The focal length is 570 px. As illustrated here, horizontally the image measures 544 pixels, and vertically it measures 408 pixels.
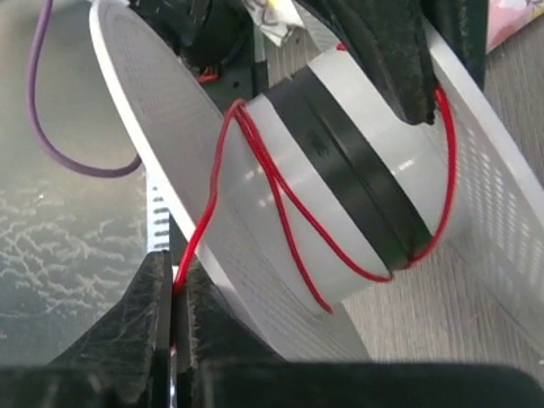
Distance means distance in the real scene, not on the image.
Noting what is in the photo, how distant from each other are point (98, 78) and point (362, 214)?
1.553 feet

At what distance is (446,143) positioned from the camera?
6.04 inches

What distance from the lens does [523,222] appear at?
0.132 metres

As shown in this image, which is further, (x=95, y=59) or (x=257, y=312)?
(x=95, y=59)

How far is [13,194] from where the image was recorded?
597mm

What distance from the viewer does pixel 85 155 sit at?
56.2cm

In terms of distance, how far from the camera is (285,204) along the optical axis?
173 mm

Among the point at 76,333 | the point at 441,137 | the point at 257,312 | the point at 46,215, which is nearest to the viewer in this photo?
the point at 257,312

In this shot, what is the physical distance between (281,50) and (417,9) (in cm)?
40.4

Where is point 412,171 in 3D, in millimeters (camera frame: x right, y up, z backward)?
(39, 9, -167)

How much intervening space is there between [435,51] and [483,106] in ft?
0.046

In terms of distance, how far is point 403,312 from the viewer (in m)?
0.424

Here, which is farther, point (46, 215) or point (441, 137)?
point (46, 215)

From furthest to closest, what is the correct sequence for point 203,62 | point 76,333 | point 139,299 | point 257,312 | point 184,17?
point 76,333 > point 203,62 > point 184,17 > point 257,312 > point 139,299

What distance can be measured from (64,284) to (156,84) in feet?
1.467

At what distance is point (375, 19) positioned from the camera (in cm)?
10.1

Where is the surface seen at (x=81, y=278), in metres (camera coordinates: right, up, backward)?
(-0.187, -0.074, -0.540)

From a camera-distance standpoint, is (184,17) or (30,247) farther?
(30,247)

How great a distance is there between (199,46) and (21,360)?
1.194ft

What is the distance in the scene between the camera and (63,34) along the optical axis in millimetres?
604

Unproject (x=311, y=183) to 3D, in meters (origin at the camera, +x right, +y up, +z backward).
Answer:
(0.011, 0.006, -0.170)

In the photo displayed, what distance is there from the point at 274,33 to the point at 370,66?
38.6 cm

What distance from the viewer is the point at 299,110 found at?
0.172 metres
